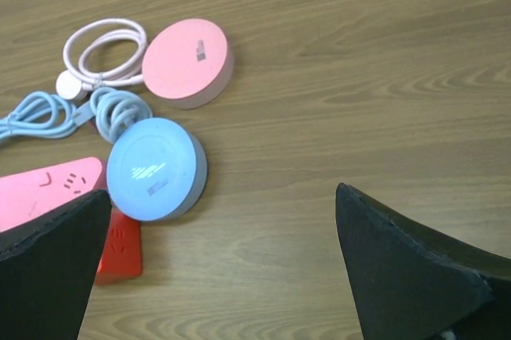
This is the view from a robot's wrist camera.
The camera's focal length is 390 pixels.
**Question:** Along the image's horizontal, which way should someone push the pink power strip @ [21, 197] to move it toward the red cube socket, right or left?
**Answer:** right

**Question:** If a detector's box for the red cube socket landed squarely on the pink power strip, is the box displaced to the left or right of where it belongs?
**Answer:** left

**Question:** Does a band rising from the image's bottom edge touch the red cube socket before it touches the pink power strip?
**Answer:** yes

